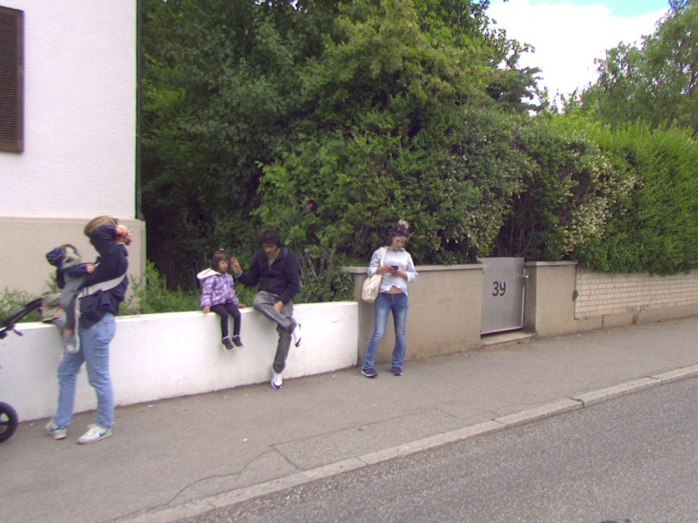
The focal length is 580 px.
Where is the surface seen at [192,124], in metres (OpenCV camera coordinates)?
(-2.08, -1.76, 7.71)

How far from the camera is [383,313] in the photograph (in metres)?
6.05

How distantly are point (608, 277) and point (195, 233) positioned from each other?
719 centimetres

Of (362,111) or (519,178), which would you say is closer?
(362,111)

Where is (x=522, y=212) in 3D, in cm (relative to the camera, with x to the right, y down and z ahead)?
(251, -69, 822)

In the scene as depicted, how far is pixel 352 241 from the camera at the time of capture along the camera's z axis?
6.96m

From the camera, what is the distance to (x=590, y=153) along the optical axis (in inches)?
317

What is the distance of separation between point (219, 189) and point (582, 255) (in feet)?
18.5

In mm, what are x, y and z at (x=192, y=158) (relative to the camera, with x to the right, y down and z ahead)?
(-2415, -1527, 8951)

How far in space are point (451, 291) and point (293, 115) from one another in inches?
114

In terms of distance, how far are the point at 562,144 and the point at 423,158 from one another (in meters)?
2.66

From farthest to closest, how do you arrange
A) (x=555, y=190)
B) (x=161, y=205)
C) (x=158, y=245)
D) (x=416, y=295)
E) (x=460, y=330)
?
(x=158, y=245)
(x=161, y=205)
(x=555, y=190)
(x=460, y=330)
(x=416, y=295)

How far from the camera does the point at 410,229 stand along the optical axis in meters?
6.00

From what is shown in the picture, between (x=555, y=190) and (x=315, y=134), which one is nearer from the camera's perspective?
(x=315, y=134)

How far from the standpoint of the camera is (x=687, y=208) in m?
9.82

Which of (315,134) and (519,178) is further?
(519,178)

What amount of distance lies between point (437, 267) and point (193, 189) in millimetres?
5351

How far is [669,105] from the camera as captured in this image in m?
14.5

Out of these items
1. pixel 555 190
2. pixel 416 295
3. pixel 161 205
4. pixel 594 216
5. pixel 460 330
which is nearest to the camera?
pixel 416 295

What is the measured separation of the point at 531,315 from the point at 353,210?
346 centimetres

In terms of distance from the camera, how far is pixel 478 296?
7.39 m

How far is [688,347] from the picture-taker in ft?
25.5

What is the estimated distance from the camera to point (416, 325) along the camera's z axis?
22.2 feet
